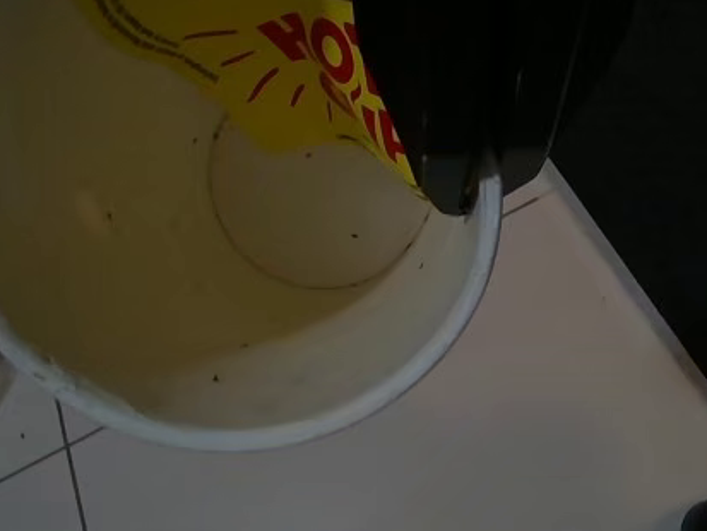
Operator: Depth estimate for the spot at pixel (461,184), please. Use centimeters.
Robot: 8.7 centimeters
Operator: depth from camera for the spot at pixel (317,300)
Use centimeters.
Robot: 16.2 centimeters
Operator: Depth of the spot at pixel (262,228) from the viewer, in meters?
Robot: 0.170 meters
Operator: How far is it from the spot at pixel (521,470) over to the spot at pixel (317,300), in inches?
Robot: 18.8 inches
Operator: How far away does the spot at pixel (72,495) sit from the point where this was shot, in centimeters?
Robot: 65.1 centimeters
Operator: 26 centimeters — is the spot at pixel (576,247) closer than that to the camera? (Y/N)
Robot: N
